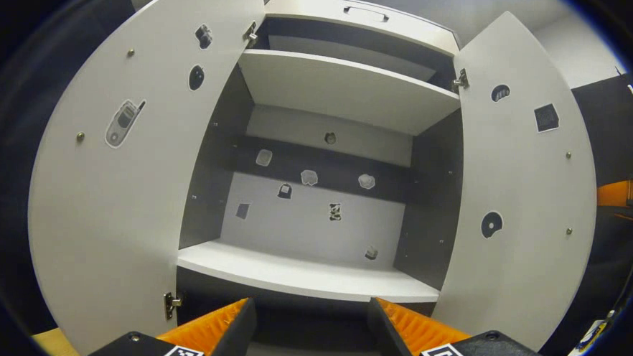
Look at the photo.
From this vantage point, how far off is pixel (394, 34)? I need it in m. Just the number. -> 0.412
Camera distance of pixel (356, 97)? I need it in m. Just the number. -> 0.488
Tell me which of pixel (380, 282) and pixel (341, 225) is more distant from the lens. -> pixel (341, 225)
